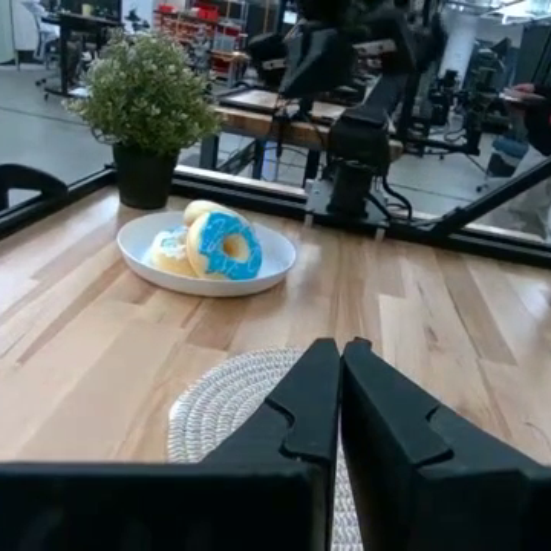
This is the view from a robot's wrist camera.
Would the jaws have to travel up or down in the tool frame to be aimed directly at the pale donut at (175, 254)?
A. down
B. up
A.
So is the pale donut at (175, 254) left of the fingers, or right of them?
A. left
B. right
A.
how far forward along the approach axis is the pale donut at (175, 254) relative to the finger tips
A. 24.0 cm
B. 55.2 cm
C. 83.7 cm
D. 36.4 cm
D.
